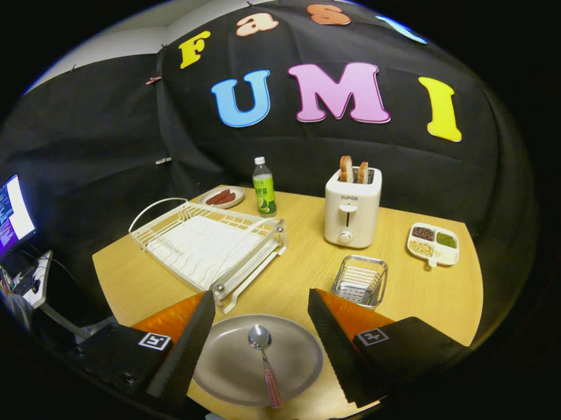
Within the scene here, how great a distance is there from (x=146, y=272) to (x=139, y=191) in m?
0.732

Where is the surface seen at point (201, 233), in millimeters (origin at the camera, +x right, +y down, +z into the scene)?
(-243, 83, 555)

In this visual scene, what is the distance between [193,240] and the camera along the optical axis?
20.80 inches

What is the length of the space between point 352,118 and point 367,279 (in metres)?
0.599

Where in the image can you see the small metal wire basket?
[360, 282]

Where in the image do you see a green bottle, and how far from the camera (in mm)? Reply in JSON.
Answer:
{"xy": [263, 187], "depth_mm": 569}

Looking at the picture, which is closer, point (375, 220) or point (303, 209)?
point (375, 220)

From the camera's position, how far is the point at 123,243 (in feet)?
1.840

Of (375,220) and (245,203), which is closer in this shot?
(375,220)

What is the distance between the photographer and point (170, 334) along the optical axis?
0.213 ft

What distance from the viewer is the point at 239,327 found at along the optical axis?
0.250m

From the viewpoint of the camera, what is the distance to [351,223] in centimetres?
40.3

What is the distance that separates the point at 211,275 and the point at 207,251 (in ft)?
0.338

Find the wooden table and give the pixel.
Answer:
(426, 291)

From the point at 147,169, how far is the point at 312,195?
93.2cm

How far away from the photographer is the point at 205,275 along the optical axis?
385 mm

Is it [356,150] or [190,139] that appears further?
[190,139]

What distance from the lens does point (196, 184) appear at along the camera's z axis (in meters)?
1.114

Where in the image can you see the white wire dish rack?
[208, 245]

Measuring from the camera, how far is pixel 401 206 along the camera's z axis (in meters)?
0.662

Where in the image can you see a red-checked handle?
(273, 388)

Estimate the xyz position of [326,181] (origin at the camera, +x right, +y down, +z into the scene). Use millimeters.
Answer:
(187, -135, 756)
